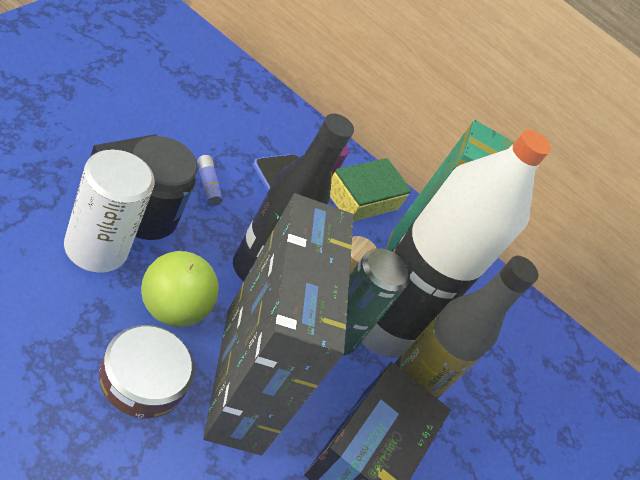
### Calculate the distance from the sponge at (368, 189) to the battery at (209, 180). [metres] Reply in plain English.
Measured point to point, the sponge at (368, 189) and the battery at (209, 180) are 0.202 m apart.

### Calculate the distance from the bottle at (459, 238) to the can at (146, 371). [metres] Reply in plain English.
Measured point to point, the bottle at (459, 238) and the can at (146, 371) are 0.318 m apart.

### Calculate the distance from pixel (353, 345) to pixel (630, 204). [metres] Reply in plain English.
Measured point to point, pixel (353, 345) and pixel (630, 204) are 0.542 m apart.

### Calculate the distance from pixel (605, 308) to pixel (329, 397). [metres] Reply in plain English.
Measured point to point, pixel (605, 308) and pixel (329, 397) are 0.626 m apart.

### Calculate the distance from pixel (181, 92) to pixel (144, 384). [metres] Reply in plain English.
Measured point to point, pixel (181, 92) and pixel (144, 384) are 0.452 m apart.

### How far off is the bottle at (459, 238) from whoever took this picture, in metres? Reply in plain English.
From the lens, the bottle at (459, 238) is about 0.784 m away.

